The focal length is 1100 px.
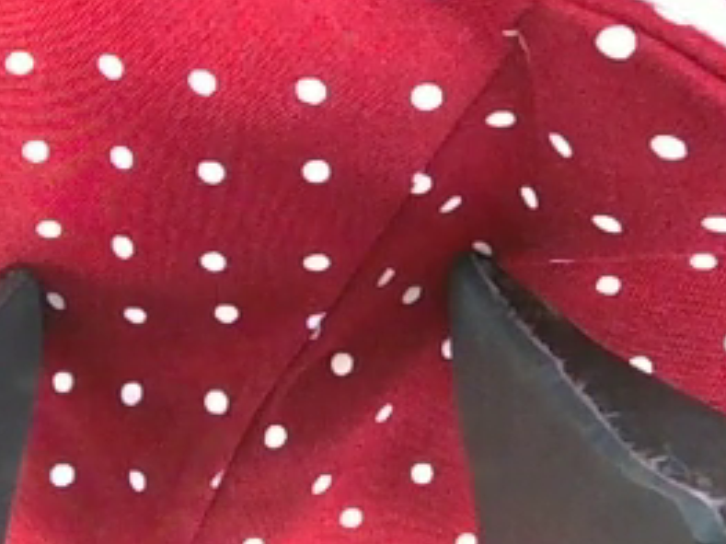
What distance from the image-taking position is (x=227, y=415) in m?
0.156

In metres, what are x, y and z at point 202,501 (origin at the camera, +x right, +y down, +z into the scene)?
(-0.023, 0.032, 0.160)

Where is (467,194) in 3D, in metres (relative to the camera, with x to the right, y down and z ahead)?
(0.014, -0.011, 0.145)

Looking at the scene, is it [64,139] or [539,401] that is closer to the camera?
[539,401]

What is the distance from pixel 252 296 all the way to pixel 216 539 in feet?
0.122

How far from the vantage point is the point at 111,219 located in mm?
147

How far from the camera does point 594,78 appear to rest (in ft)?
0.443

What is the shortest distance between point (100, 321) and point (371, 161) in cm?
4.5

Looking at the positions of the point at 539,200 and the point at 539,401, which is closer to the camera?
the point at 539,401

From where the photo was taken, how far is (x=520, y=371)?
113mm

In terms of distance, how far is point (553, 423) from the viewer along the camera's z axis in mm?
100

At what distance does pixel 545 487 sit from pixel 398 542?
2.48 inches

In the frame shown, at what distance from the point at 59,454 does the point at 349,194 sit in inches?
2.30

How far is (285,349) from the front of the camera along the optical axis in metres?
0.153

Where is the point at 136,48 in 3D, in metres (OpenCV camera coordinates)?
(-0.028, -0.028, 0.136)

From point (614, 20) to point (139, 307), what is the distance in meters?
0.074

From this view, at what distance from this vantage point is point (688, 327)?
0.484 ft

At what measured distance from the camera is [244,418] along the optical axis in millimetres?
156

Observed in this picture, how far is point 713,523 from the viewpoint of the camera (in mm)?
67
